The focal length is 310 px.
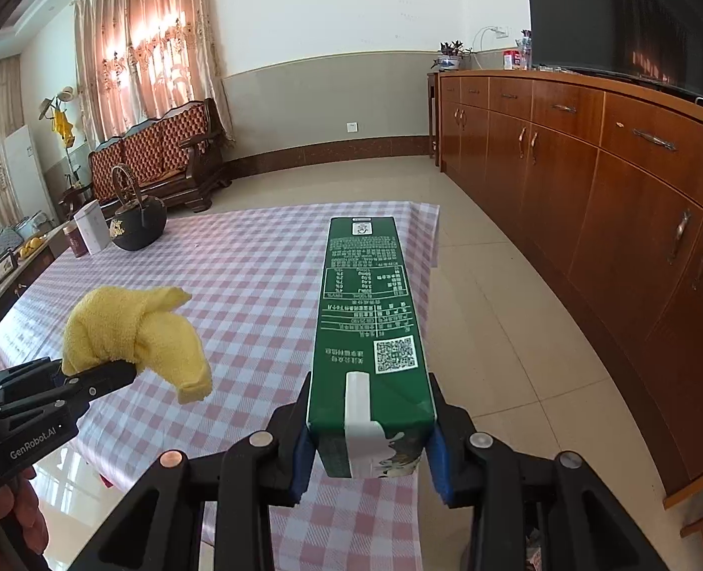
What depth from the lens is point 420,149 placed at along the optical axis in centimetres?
251.0

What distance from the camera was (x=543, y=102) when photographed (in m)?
0.767

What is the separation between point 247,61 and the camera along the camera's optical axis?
6.562 feet

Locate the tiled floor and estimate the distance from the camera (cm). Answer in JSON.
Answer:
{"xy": [505, 317], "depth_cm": 89.3}

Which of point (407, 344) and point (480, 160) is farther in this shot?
point (480, 160)

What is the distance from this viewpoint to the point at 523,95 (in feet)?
2.848

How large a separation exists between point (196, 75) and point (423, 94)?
6.525ft

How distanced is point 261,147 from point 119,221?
7.507 ft

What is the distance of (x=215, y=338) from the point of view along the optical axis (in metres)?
0.304

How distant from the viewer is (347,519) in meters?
0.152

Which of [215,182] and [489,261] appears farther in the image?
[215,182]

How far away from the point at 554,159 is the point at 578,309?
0.507 metres

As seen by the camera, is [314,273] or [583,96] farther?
[583,96]

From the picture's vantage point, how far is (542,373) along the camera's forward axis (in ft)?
2.309

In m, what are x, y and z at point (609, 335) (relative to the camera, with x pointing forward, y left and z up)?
(0.639, -0.734, -0.133)

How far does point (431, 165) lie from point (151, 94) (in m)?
2.659

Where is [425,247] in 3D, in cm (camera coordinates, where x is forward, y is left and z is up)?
(44.5, -10.9, 5.7)

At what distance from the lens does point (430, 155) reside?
2480 millimetres
